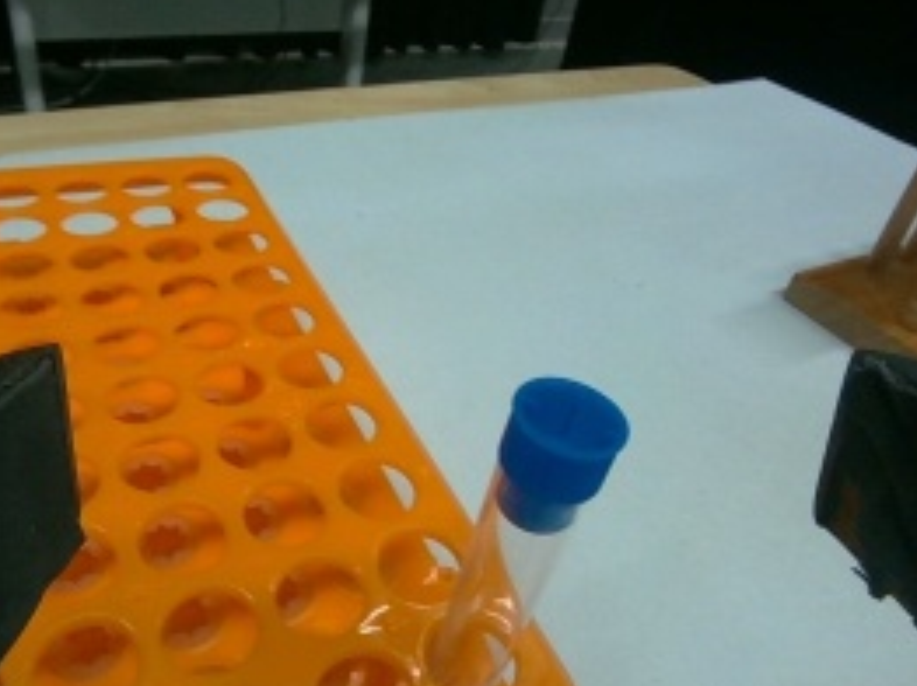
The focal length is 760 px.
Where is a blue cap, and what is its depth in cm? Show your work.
Position in the image: (568, 428)
Opposite edges: (518, 522), (585, 387)
Apparent size = √((585 − 518)² + (522 − 387)²) = 151 px
Physical size ≈ 2.2 cm
Depth = focal length × physical size ÷ apparent size = 760 × 2.2 ÷ 151 = 11.1 cm
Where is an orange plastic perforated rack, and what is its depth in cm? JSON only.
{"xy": [218, 649], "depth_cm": 14.5}
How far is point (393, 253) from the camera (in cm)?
35.4
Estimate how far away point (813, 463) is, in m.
0.275
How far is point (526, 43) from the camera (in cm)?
267.0
